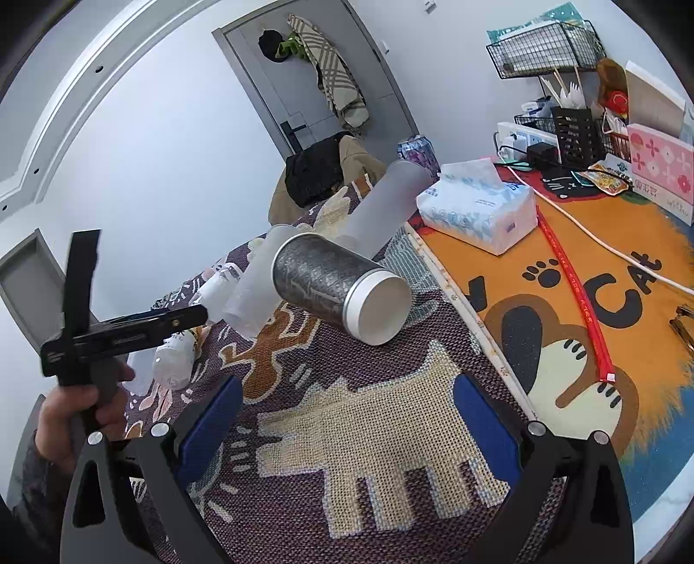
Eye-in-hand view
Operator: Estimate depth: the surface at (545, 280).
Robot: approx. 202 mm
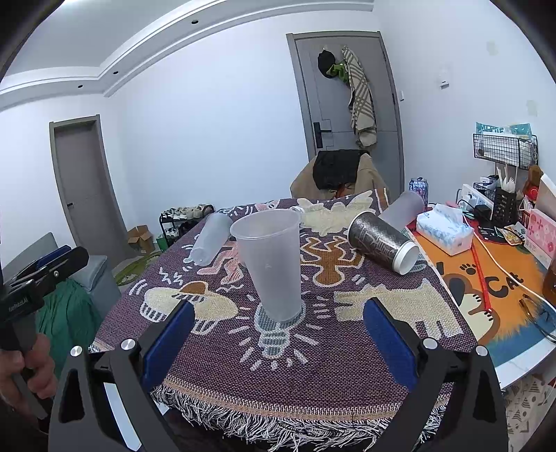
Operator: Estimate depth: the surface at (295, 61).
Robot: approx. 1432 mm
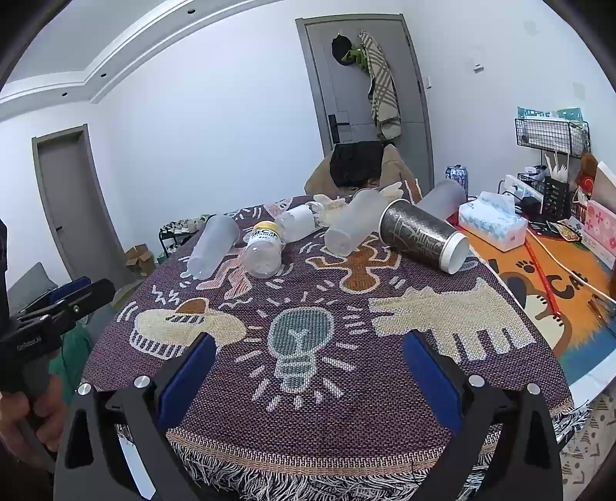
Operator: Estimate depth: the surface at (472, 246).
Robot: approx. 374 mm
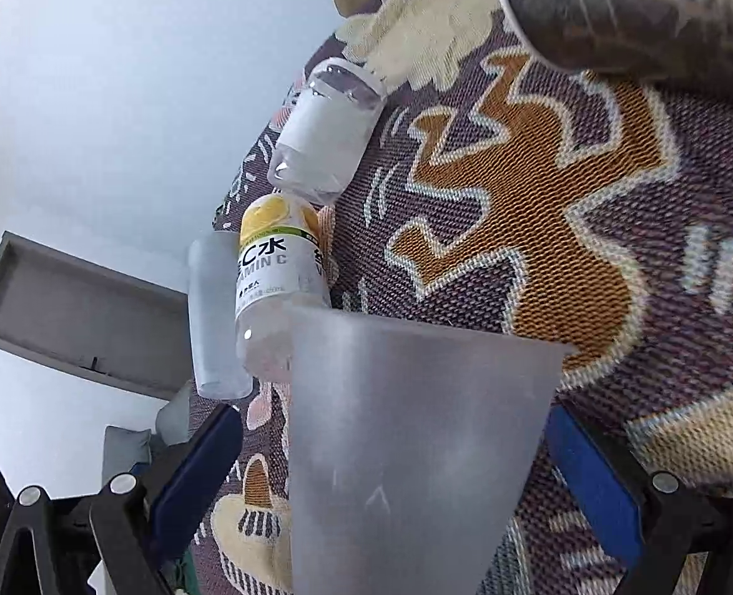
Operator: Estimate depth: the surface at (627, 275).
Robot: approx. 108 mm
